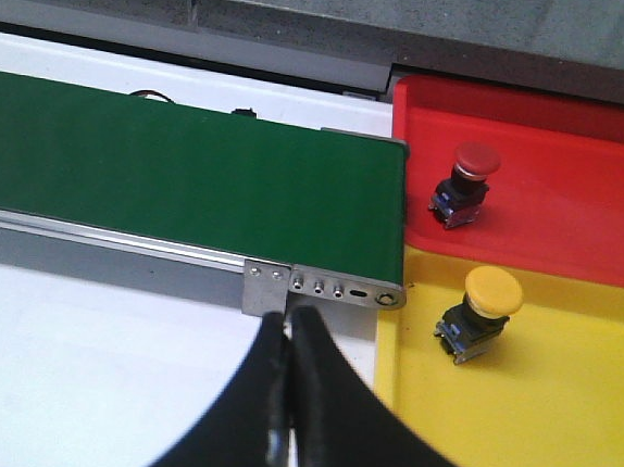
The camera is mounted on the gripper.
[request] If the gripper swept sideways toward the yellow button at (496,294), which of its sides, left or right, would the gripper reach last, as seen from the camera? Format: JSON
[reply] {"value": "right"}
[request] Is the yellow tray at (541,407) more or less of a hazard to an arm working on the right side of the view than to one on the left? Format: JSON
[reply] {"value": "more"}
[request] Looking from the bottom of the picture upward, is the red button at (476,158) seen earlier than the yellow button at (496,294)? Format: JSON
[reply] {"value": "no"}
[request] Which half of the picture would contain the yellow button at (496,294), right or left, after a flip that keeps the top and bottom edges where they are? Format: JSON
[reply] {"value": "left"}
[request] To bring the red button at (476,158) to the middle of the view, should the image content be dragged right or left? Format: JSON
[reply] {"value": "left"}
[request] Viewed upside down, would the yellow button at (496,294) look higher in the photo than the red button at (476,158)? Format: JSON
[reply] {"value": "yes"}
